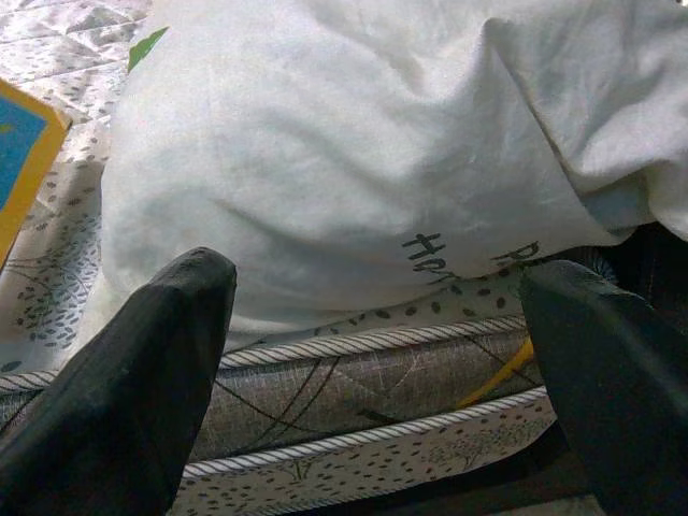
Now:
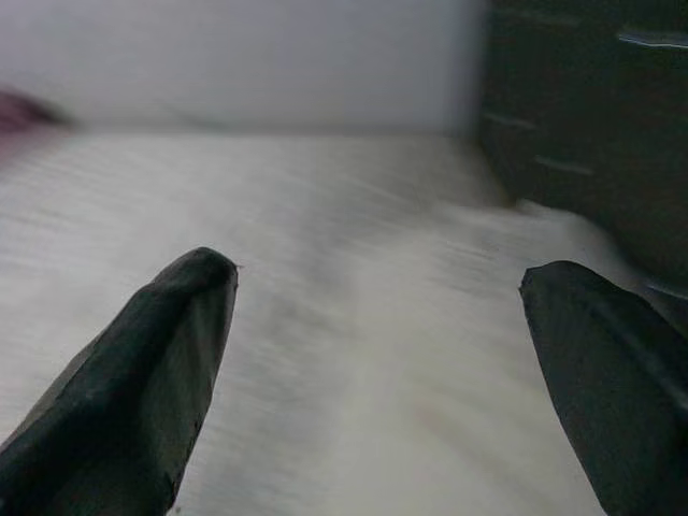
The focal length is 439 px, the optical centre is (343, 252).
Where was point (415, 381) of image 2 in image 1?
out of view
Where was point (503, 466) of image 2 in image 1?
out of view
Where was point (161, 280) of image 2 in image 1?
on the gripper
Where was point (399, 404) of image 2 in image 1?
out of view
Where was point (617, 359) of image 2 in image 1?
on the gripper
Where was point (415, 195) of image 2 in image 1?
out of view
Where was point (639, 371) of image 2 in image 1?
on the gripper
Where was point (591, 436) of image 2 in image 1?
on the gripper
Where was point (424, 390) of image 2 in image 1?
out of view
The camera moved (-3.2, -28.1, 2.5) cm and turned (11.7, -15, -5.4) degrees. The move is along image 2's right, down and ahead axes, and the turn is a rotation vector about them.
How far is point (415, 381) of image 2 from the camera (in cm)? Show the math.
In image 1: out of view, so can't triangulate
Depth by eye: about 35.4 cm
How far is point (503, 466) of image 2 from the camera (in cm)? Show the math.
In image 1: out of view, so can't triangulate
Depth by eye: about 27.6 cm
